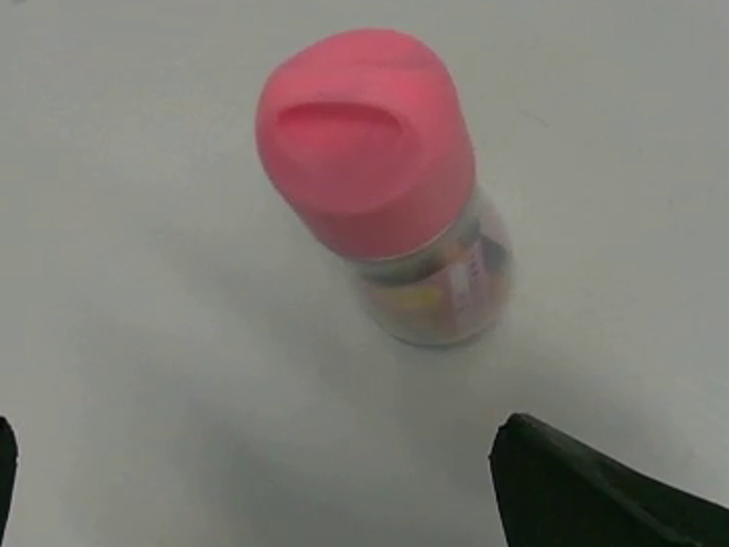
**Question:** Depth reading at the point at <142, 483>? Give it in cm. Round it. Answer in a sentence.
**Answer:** The estimated depth of the point at <142, 483> from the camera is 28 centimeters.

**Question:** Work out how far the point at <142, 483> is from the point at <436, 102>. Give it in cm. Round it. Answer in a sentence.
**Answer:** Going straight from the point at <142, 483> to the point at <436, 102> covers 19 centimeters.

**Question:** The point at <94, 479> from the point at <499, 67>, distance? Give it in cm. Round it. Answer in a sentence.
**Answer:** The point at <94, 479> and the point at <499, 67> sit about 21 centimeters from each other.

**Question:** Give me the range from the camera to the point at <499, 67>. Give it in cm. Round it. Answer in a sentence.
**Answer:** The camera is separated from the point at <499, 67> by 30 centimeters.

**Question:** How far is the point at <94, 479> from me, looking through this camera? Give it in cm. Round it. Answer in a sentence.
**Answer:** The estimated depth of the point at <94, 479> from the camera is 29 centimeters.

